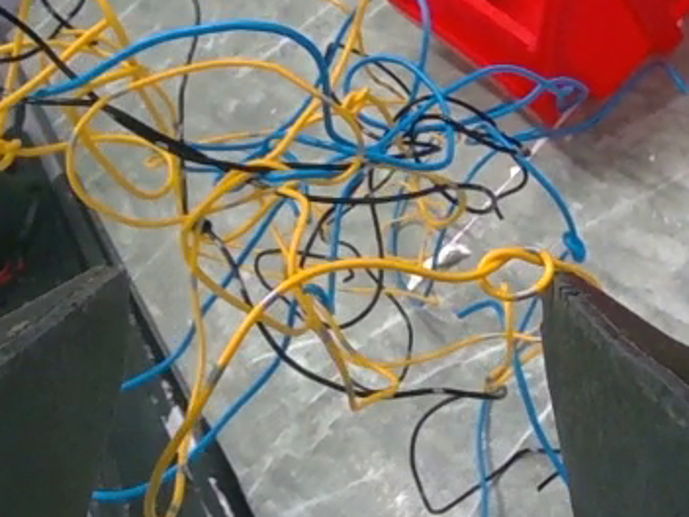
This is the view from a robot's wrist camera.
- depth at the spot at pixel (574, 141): 32.9 cm.
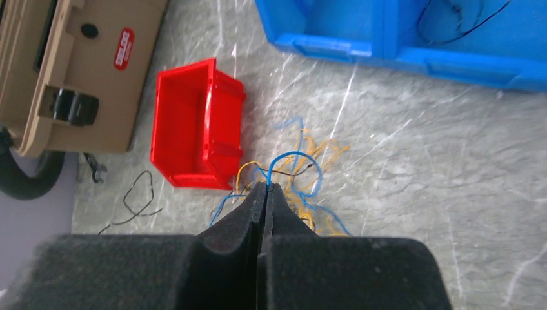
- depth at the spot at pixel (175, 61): 54.2 cm.
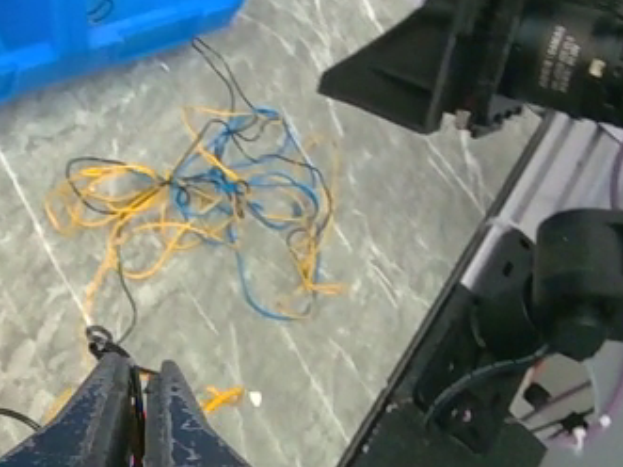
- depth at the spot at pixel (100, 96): 58.8 cm.
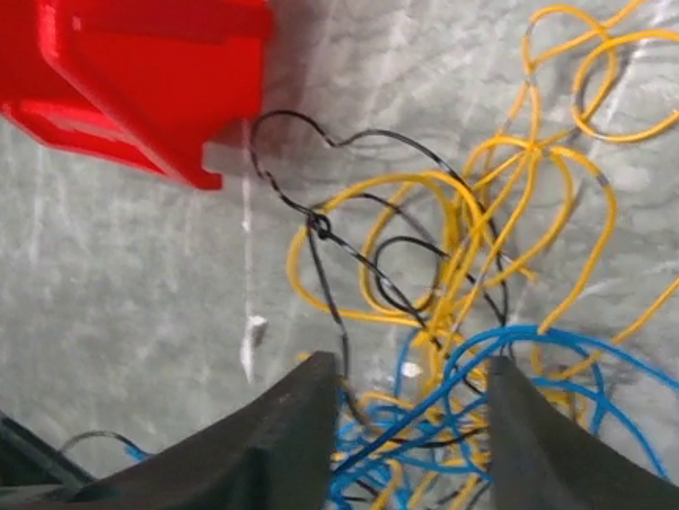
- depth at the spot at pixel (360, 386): 24.6 cm.
